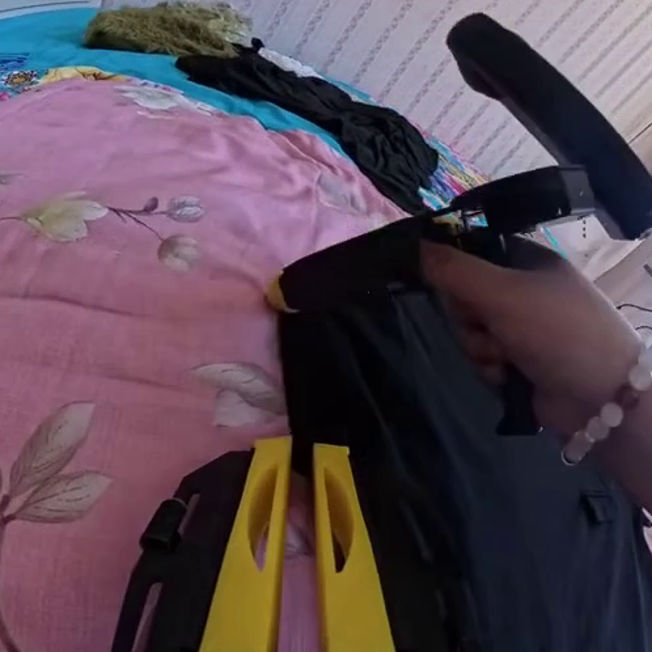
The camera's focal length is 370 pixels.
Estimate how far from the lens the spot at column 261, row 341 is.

About 0.193 m.

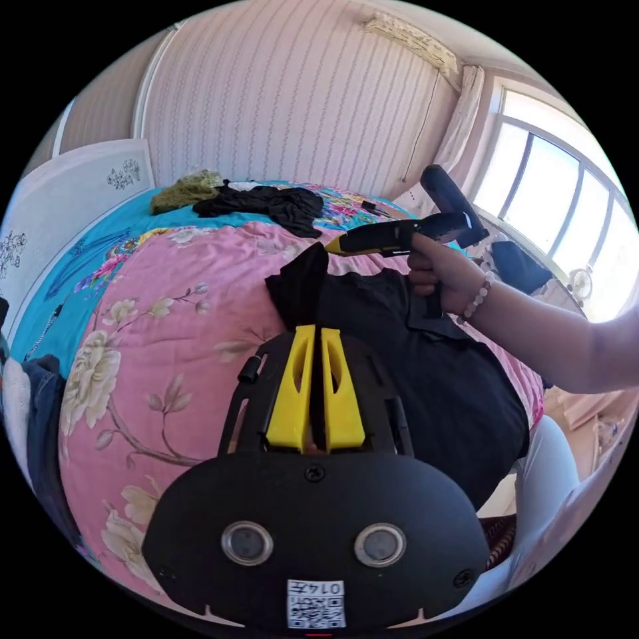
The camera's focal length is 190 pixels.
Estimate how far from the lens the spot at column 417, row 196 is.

About 1.461 m.

